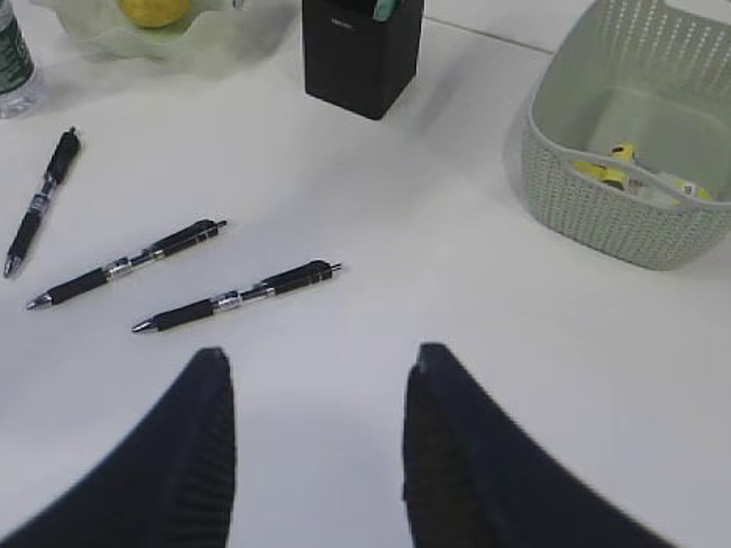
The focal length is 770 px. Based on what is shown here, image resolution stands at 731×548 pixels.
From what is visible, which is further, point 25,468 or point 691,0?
point 691,0

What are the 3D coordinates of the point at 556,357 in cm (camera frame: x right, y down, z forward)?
(12.2, 5.3, 50.9)

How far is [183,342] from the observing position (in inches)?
20.00

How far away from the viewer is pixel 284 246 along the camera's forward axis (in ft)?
1.822

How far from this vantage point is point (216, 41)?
68.6 cm

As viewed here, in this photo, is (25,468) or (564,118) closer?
(25,468)

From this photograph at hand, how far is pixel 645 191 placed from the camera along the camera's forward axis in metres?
0.569

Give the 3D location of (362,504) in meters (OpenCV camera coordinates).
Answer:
(-0.002, 0.130, 0.452)

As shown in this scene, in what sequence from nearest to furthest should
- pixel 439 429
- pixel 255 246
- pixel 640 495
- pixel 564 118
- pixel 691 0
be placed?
pixel 439 429
pixel 640 495
pixel 255 246
pixel 564 118
pixel 691 0

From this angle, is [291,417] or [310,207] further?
[310,207]

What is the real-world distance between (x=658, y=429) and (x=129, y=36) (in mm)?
516

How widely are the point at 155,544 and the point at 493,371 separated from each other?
444mm

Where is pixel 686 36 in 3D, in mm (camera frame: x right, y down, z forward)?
(250, -185, 605)

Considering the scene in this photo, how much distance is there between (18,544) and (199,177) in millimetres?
540

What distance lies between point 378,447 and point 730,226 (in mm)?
257

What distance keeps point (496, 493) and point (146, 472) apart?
1.43 inches

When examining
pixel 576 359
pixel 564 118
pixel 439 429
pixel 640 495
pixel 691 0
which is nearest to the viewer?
pixel 439 429

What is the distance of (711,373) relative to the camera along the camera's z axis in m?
0.505

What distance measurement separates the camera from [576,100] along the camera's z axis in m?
0.623

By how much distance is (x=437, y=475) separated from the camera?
0.326ft

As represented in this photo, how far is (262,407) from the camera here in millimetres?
483

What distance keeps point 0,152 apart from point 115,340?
214mm

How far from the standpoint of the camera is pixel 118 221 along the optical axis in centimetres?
56.6
